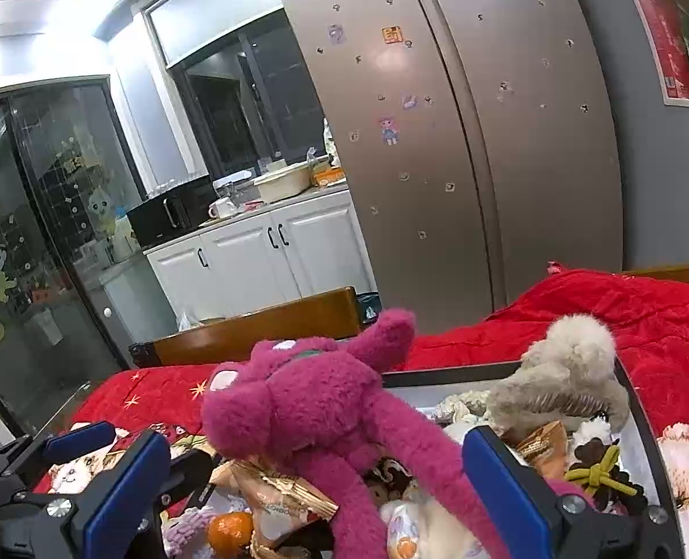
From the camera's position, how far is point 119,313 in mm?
1758

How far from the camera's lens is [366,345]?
20.3 centimetres

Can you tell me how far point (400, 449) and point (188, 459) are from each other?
0.10 meters

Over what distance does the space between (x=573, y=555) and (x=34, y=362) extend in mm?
1914

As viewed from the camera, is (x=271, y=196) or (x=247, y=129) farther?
(x=247, y=129)

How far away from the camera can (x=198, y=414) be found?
345mm

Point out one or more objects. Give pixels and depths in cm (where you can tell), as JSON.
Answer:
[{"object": "magenta plush bear", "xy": [321, 420], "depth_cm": 16.4}, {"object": "beige plush", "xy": [565, 377], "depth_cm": 17.8}, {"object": "white plush", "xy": [441, 546], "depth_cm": 11.6}, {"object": "tray", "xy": [642, 432]}]

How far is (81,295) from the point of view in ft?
4.91

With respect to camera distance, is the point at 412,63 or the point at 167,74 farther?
the point at 167,74

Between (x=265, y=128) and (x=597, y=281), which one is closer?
(x=597, y=281)

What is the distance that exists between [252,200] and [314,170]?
38.0 cm

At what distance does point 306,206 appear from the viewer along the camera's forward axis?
1.56 metres

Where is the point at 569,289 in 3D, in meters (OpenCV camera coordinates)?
(0.238, 0.003, 0.317)

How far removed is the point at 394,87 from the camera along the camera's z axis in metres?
0.91

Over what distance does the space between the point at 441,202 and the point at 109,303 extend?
1807 millimetres

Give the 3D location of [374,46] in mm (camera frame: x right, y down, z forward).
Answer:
(98, -682, 862)

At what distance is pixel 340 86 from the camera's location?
93.8 cm

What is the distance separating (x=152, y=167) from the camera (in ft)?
6.60
